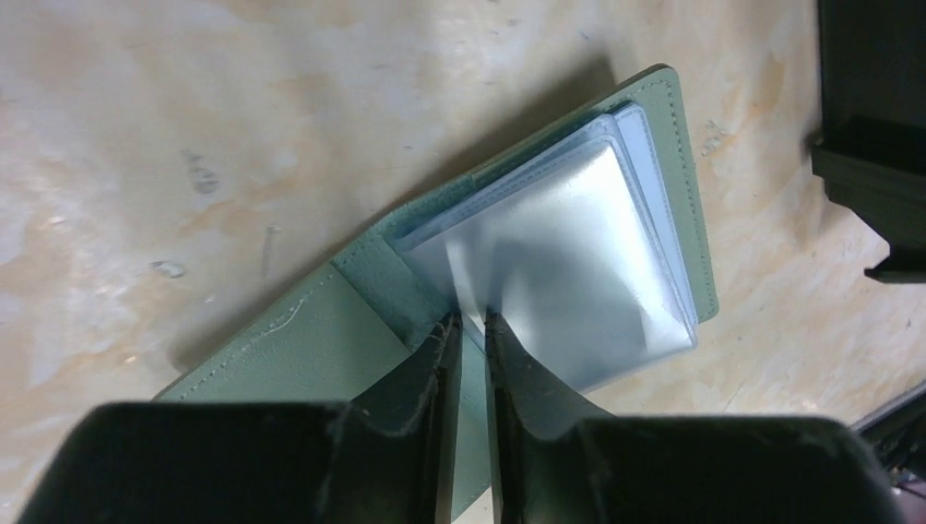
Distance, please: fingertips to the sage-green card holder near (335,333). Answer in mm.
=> About 42 mm
